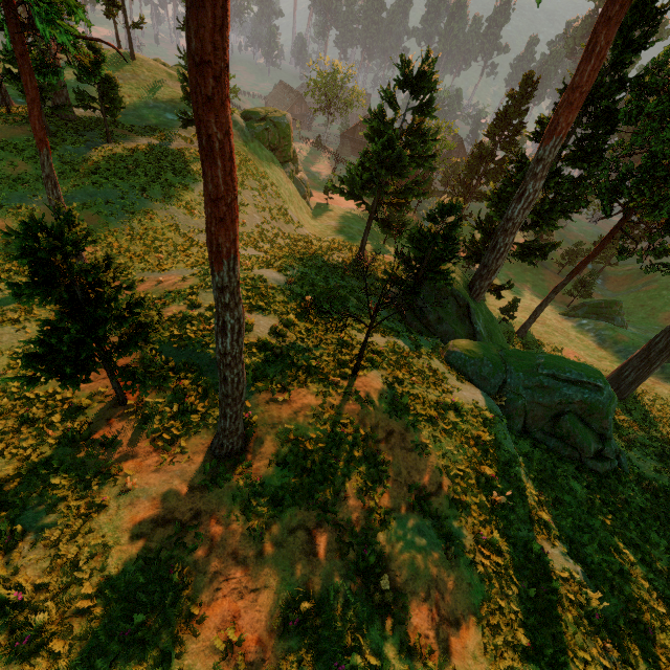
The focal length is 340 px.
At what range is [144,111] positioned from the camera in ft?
106

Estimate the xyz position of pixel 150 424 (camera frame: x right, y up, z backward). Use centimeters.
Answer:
(-546, -264, -989)

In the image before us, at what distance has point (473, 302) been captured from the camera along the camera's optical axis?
25.9m

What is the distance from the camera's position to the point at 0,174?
19984mm

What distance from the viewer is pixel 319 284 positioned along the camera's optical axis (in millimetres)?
19969

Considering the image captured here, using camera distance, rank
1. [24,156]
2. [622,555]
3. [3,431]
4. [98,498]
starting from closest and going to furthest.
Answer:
1. [98,498]
2. [3,431]
3. [622,555]
4. [24,156]

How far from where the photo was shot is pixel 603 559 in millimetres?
11117

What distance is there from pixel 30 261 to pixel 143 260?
1410 cm

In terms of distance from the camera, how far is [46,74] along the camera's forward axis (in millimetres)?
14031

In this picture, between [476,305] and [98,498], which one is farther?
[476,305]

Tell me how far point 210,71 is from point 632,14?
29.4 m

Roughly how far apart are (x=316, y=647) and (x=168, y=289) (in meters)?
14.6

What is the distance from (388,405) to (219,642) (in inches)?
303

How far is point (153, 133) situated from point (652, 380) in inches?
2001

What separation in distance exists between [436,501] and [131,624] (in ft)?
25.2

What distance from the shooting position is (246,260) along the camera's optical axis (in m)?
20.2

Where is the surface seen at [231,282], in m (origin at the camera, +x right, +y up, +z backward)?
(-1.69, 0.86, -5.48)

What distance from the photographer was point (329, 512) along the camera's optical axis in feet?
28.8

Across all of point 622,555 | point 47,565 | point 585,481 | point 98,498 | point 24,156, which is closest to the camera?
point 47,565

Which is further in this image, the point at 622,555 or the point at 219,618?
the point at 622,555

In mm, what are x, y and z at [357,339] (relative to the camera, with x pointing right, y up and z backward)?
(1015, -212, -15109)

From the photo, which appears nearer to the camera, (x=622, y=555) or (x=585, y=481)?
(x=622, y=555)

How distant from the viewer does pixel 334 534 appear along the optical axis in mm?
8398
